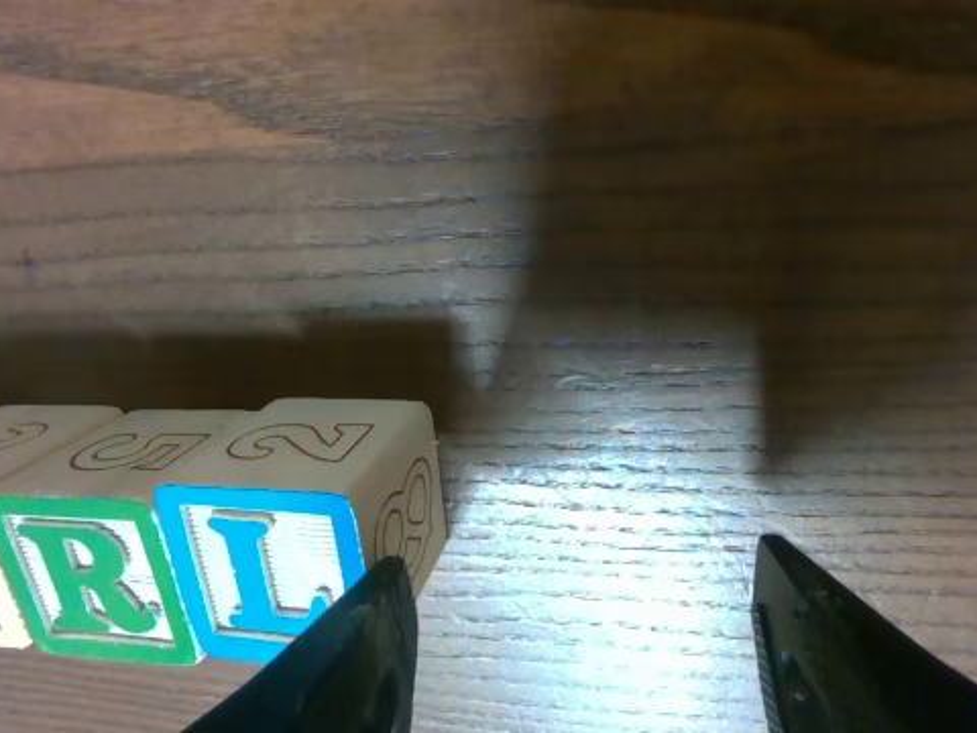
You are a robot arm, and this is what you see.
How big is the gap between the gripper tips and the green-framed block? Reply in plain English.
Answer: The Euclidean distance from the gripper fingertips to the green-framed block is 0.071 m.
